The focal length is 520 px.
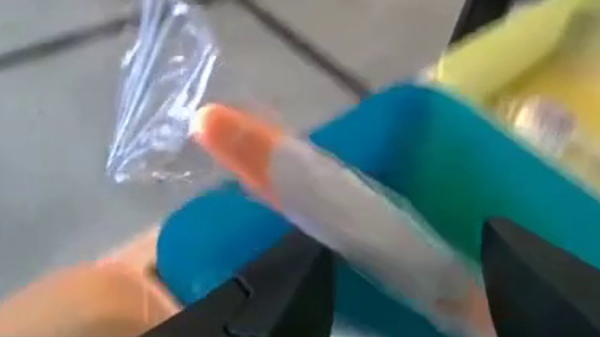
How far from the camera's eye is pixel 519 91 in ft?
0.97

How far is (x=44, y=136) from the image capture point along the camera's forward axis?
140.4 centimetres

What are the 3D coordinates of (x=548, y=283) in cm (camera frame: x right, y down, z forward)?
(3.6, 1.7, 7.1)

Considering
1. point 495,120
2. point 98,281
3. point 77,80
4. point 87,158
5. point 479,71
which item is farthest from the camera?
point 77,80

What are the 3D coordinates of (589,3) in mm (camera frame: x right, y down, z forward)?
(189, -108, 315)

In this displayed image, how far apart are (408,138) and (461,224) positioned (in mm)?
45

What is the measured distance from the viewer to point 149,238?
15.1 cm

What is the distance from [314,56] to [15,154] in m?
1.01

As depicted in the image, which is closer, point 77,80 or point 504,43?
point 504,43

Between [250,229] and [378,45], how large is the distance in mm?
1937

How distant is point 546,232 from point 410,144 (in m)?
0.07

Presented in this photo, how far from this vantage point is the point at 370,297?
8.27 inches

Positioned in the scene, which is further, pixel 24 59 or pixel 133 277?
pixel 24 59

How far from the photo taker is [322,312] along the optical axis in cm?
8.9

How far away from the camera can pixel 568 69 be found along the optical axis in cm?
33.6

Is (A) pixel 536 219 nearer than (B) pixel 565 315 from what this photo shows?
No

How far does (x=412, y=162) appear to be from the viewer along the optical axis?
0.743 feet

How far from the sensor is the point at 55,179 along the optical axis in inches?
51.48

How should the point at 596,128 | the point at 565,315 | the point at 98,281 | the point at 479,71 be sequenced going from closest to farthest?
the point at 565,315 → the point at 98,281 → the point at 479,71 → the point at 596,128

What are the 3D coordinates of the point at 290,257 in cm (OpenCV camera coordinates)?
(-0.1, 1.4, 8.4)

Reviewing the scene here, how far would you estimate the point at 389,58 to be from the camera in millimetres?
1958

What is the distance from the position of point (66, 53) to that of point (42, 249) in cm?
74.1

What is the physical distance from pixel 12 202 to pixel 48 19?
842 mm
